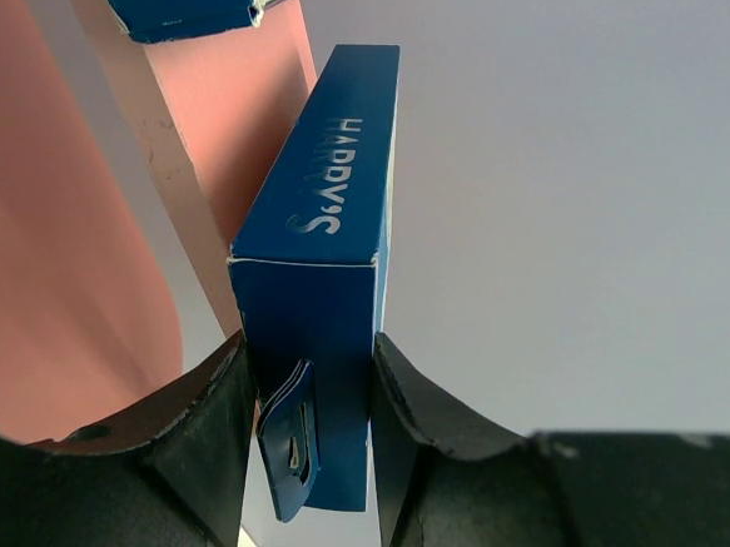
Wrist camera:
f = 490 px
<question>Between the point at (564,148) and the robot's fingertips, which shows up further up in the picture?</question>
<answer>The point at (564,148)</answer>
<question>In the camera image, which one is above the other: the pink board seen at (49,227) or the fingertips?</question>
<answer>The pink board seen at (49,227)</answer>
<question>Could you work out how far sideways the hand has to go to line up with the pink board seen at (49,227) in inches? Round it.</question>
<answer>Left by 7in</answer>
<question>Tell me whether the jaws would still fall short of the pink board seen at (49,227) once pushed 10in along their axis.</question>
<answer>No</answer>
